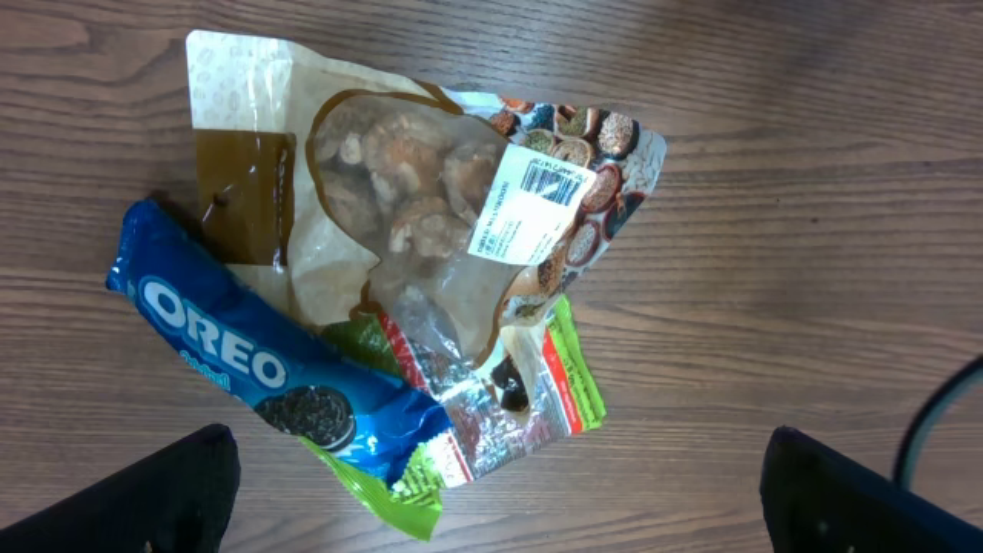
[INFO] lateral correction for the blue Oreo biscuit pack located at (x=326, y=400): left
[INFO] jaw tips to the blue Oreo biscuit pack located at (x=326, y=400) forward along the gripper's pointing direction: 11.0 cm
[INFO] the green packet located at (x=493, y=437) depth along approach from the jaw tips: 15.0 cm
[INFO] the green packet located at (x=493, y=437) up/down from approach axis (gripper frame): 13.9 cm down
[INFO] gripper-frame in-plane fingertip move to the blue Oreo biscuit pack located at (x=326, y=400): 7.7 cm to the left and 7.8 cm down
